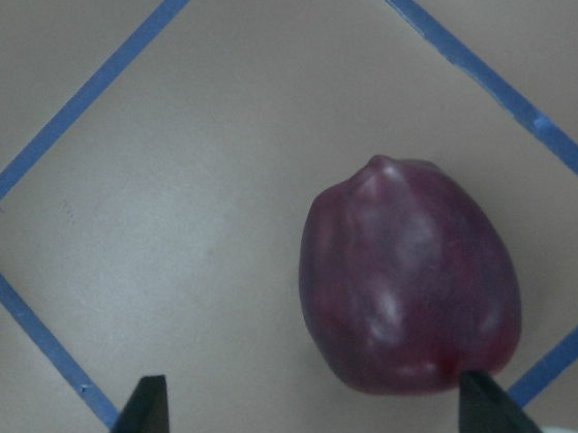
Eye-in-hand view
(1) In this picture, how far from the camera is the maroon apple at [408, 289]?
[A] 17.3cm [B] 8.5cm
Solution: [A] 17.3cm
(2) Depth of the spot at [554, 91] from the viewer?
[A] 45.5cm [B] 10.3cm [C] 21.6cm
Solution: [C] 21.6cm
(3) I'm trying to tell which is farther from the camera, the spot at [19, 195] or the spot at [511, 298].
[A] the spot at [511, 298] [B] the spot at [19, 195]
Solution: [B] the spot at [19, 195]
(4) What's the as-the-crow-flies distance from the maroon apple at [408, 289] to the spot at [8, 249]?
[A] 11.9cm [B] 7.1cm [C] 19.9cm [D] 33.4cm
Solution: [C] 19.9cm
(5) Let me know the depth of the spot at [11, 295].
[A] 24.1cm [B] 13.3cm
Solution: [A] 24.1cm
